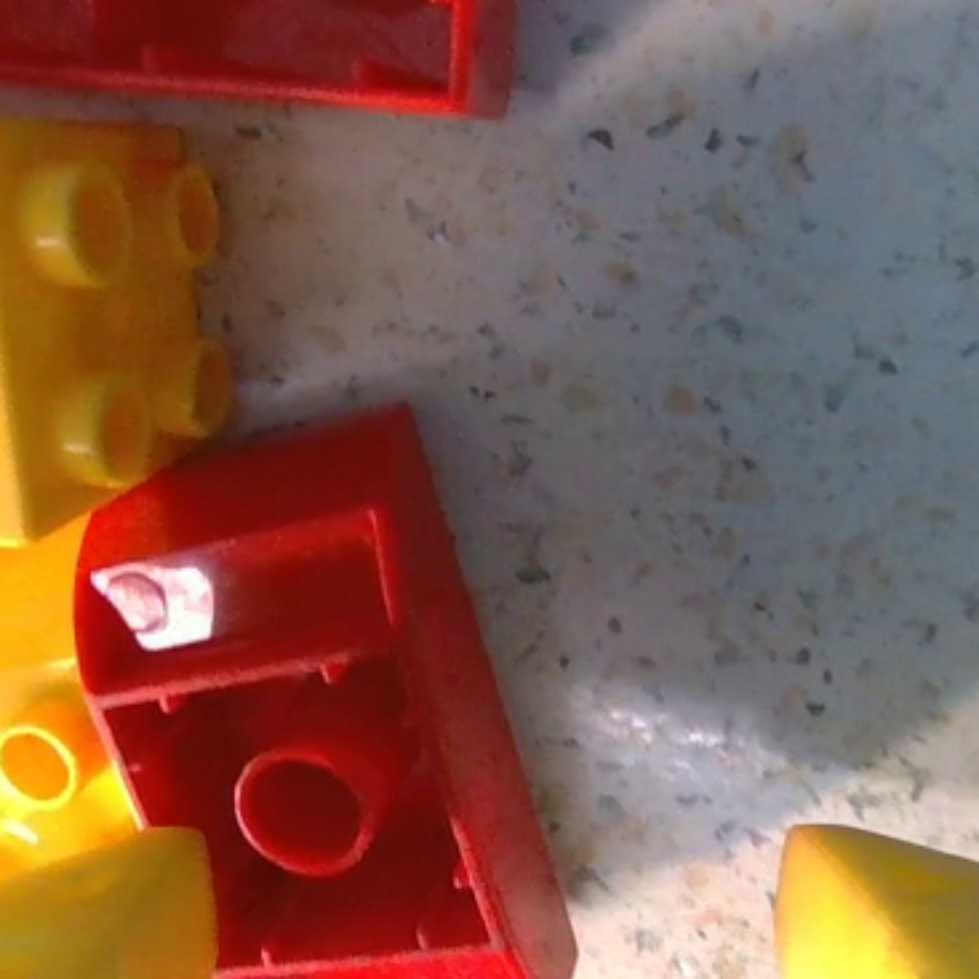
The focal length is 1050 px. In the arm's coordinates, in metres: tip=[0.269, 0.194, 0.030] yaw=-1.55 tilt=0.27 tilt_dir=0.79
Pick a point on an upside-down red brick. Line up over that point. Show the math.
Upside-down red brick: at (326, 724)
Where the gripper would land: (494, 881)
Gap right in the image ≈ -0.015 m
Gap up in the image ≈ 0.014 m
Image right, in the arm's axes = (cos(yaw), sin(yaw)) = (cos(-1.55), sin(-1.55)) = (0.021, -1.000)
Image up, in the arm's axes = (-sin(yaw), cos(yaw)) = (1.000, 0.021)
Move = gap right × image right + gap up × image up = -0.015 × (0.021, -1.000) + 0.014 × (1.000, 0.021) = (0.014, 0.015) m
Target = tip + move = (0.269, 0.194) + (0.014, 0.015) = (0.283, 0.209) m
Distance to move = √(0.014² + 0.015²) = 0.021 m
Lined up to begin with (within 0.02 m)? 0.021 ≥ 0.02, so no
